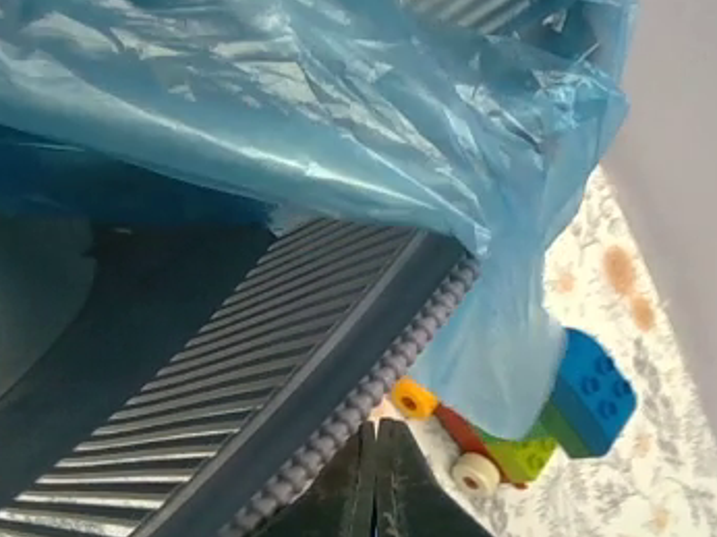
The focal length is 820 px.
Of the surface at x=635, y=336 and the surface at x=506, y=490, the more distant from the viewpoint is the surface at x=635, y=336.
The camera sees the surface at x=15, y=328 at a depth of fifteen inches.
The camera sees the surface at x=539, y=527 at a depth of twenty-one inches.
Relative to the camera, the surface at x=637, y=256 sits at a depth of twenty-six inches.
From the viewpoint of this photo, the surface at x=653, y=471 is twenty-four inches away.
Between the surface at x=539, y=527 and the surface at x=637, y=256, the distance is ten inches.
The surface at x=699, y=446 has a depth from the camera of twenty-five inches.
